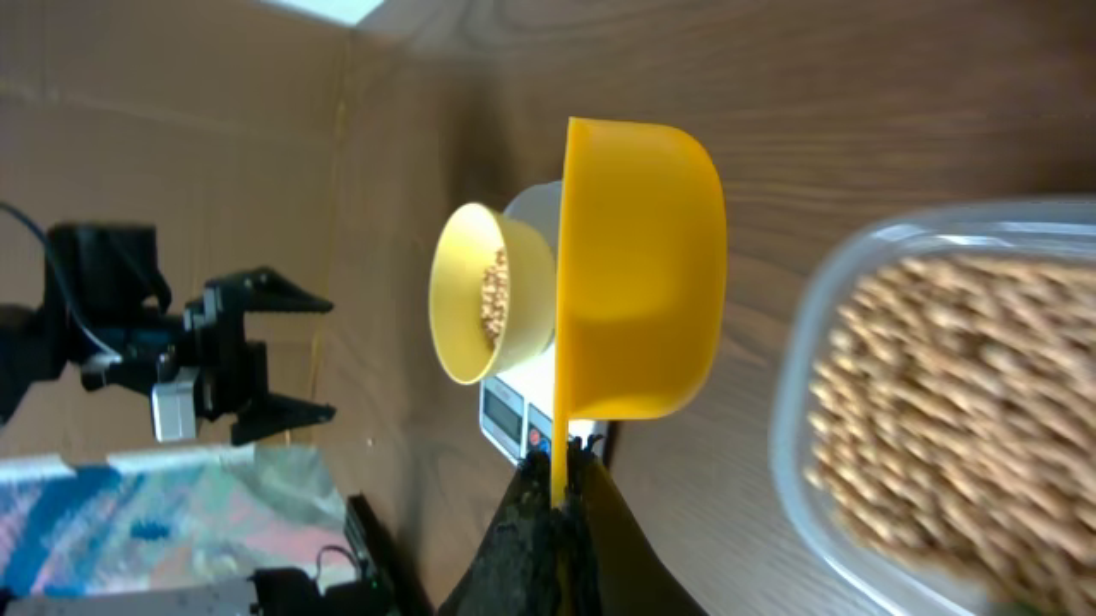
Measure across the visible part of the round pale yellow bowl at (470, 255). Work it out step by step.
Physical span ~ 9.8 cm
Opposite edges: (488, 375), (496, 212)
Span in the image = sqrt((496 - 488)**2 + (375 - 212)**2) = 163 px
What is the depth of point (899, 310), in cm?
16.7
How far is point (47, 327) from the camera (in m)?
0.412
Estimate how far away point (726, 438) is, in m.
0.292
